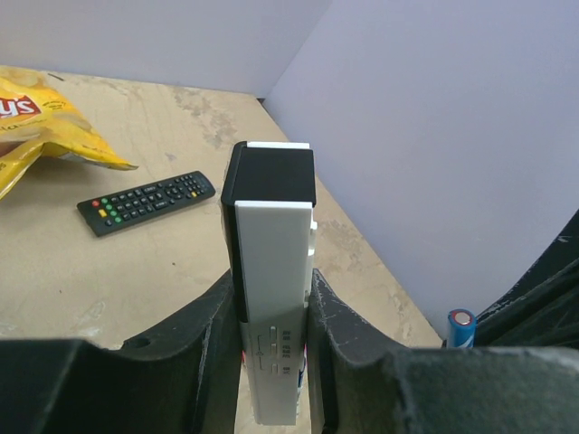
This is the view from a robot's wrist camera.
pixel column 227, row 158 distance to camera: 64.2 cm.
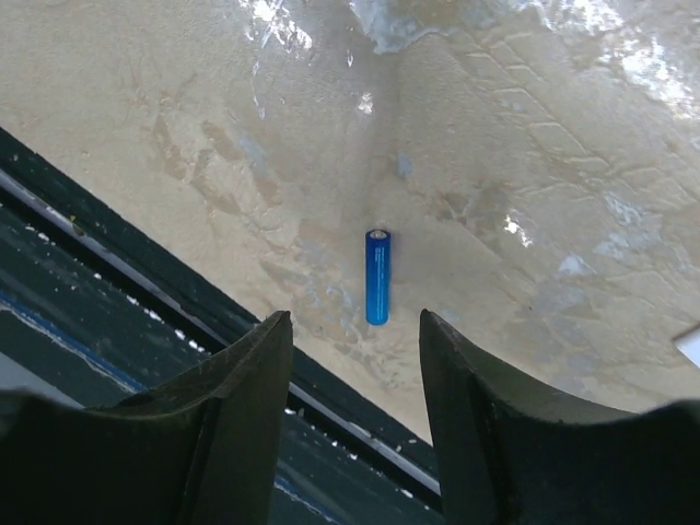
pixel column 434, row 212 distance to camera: 16.8 cm.
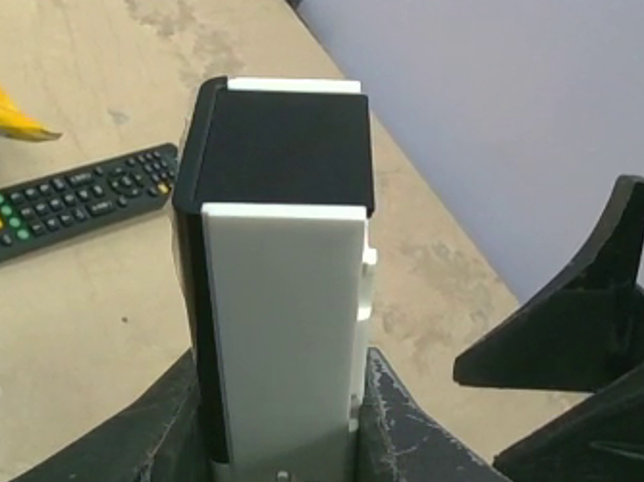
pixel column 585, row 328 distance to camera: 33.8 cm.
